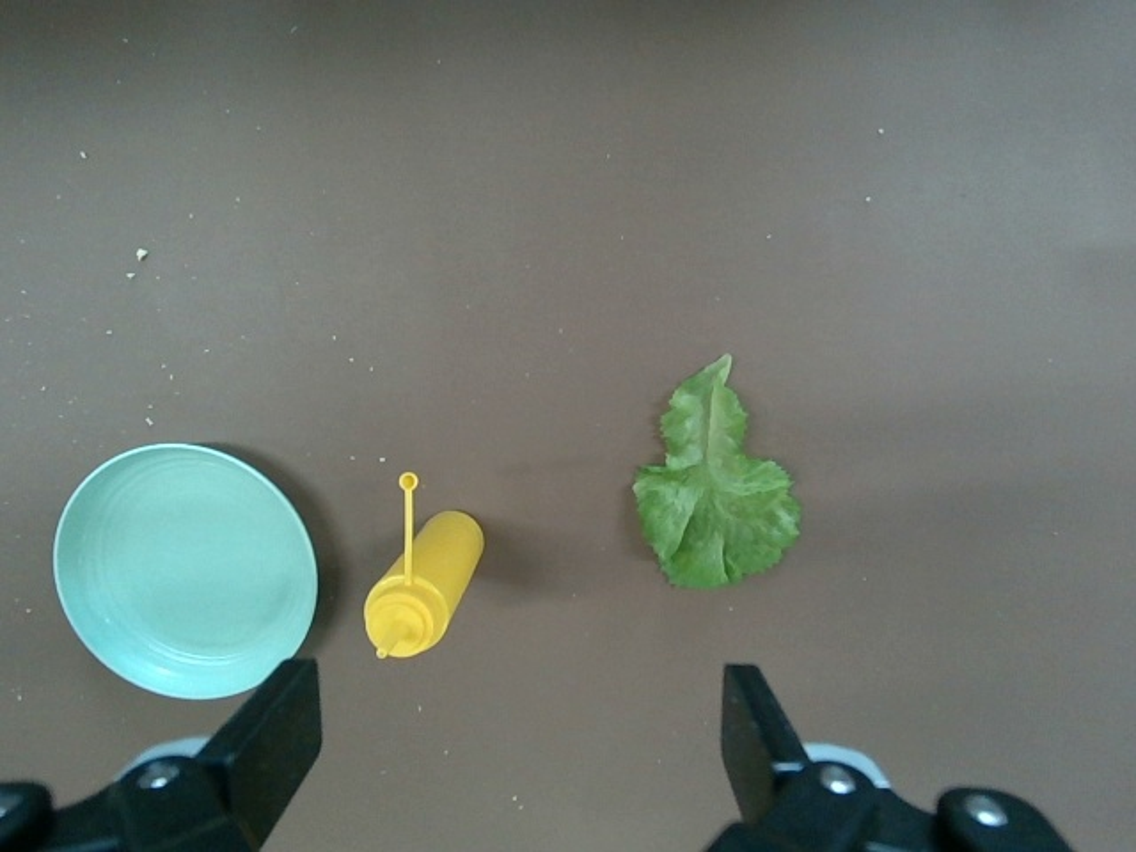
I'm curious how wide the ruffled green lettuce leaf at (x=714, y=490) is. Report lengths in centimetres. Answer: around 9.3 cm
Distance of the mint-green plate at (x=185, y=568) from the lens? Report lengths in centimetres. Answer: around 52.5 cm
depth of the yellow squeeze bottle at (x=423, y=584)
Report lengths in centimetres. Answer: around 38.1 cm
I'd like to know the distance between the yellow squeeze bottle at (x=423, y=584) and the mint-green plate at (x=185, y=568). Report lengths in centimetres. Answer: around 26.0 cm
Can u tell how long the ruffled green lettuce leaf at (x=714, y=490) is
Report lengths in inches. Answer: around 5.5 in
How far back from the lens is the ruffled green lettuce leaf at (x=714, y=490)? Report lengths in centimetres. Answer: around 49.9 cm
